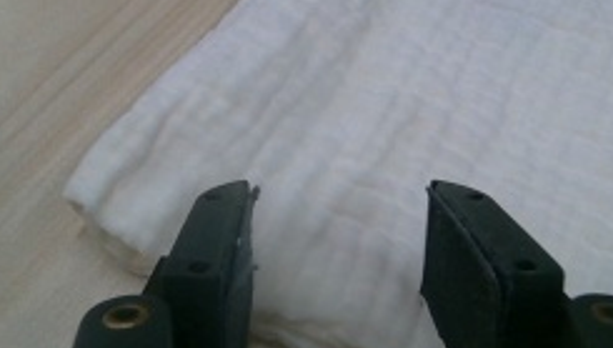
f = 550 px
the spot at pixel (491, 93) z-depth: 16.0 cm
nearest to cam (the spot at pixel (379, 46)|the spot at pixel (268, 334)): the spot at pixel (268, 334)
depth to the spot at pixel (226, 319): 7.2 cm
